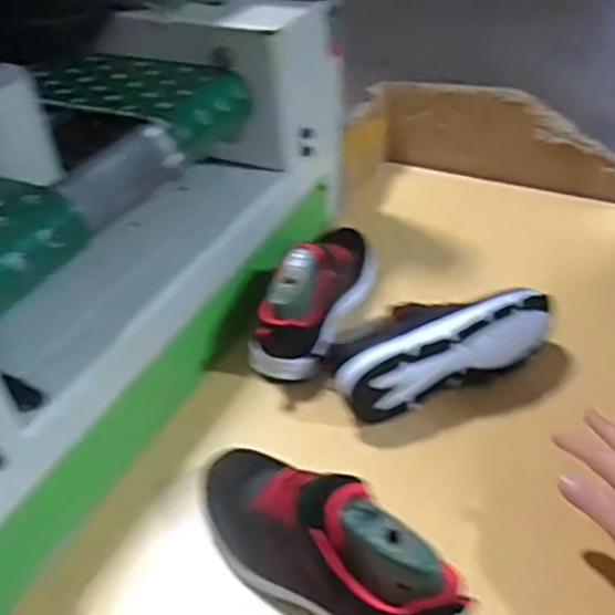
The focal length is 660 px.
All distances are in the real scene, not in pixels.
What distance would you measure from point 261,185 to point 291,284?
16.2cm

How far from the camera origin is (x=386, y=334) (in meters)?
0.667

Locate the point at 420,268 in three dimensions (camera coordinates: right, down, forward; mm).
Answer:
(142, -49, 823)

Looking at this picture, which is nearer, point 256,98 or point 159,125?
point 159,125

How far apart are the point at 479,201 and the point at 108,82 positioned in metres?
0.555

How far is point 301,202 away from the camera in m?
0.846

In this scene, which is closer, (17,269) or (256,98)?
(17,269)

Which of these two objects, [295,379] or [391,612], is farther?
[295,379]

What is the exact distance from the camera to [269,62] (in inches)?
27.68

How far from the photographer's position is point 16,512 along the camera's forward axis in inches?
20.46

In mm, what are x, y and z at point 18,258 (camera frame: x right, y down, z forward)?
(-218, -37, 496)

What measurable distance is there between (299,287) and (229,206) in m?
0.139

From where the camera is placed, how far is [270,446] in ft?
2.078

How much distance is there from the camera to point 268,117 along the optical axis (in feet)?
2.428

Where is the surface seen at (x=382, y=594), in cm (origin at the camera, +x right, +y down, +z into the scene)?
(5.1, 19.7, 45.1)

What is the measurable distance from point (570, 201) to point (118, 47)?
635 millimetres

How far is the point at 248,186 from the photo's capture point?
2.479ft

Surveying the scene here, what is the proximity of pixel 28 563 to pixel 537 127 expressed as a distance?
0.836 meters

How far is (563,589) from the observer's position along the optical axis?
51.6 centimetres

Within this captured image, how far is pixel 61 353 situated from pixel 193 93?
295 millimetres

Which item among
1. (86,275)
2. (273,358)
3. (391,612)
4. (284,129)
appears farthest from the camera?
(284,129)

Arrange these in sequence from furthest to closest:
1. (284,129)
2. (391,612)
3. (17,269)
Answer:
(284,129) > (17,269) > (391,612)

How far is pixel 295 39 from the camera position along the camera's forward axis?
0.706m
